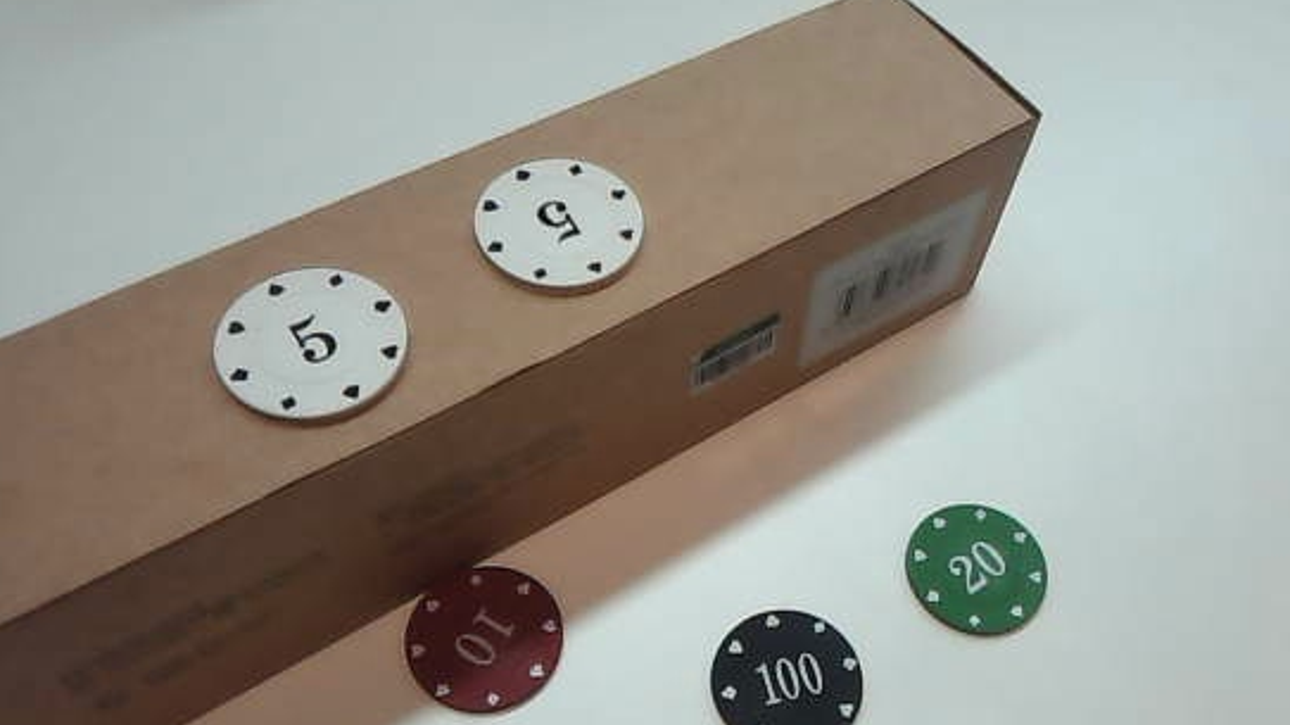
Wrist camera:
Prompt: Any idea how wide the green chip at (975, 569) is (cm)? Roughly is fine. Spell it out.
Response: four centimetres

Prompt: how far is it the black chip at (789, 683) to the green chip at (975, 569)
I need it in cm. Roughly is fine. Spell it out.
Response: six centimetres

